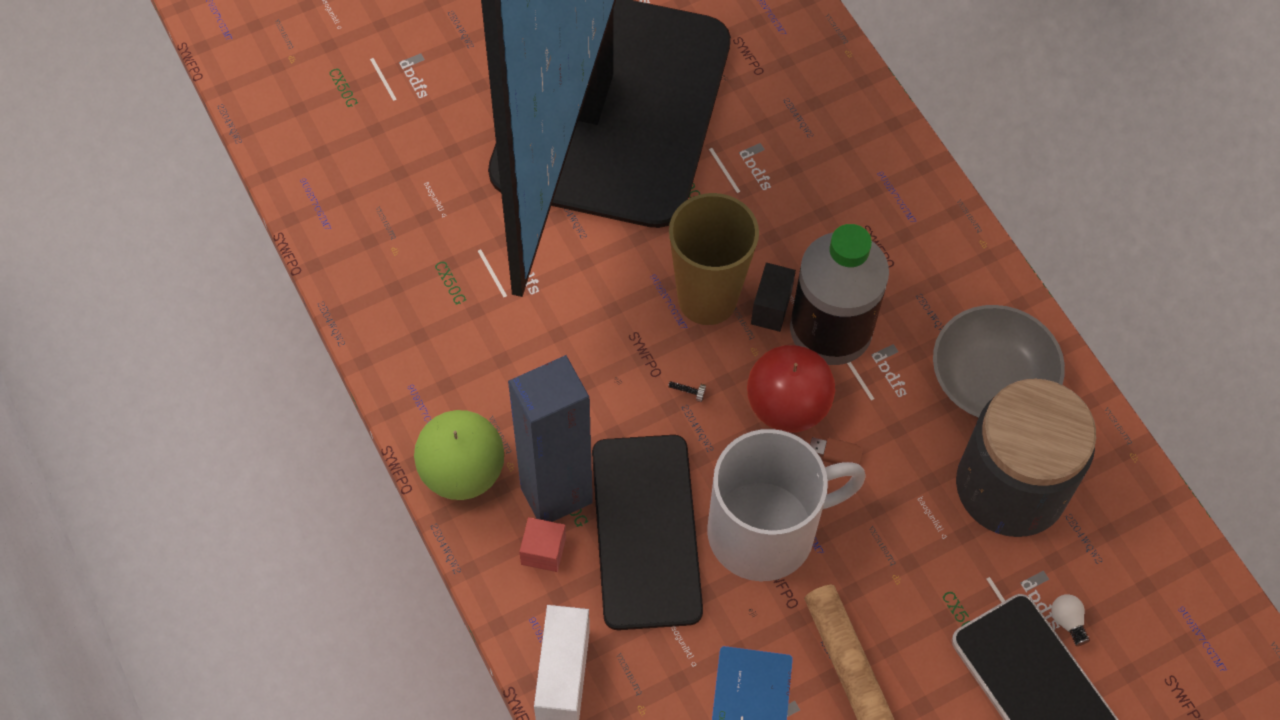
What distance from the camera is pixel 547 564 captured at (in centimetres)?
134.3

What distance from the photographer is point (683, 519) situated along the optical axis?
53.79 inches

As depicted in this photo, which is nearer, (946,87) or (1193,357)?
(1193,357)

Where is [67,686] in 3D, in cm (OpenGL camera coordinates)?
(-48.0, -27.4, -150.7)

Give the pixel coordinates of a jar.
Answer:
(1026, 457)

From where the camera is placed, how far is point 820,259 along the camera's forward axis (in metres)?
1.350

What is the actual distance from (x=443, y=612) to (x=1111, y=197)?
3.198 ft

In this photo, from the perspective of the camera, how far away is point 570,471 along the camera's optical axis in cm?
130.5

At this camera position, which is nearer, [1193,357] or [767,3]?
[767,3]

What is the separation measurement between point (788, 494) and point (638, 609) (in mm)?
149

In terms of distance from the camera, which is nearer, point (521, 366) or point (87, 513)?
point (521, 366)

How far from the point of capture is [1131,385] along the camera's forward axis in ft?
6.986

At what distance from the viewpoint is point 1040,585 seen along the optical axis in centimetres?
135.5

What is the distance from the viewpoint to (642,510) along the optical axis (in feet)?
4.492

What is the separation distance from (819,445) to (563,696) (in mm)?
291

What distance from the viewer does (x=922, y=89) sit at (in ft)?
7.605

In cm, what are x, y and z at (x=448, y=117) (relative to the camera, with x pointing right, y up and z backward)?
(-16.4, 20.8, -153.9)

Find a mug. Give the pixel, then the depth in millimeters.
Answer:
(771, 498), 1380 millimeters

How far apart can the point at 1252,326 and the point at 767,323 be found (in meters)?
0.964
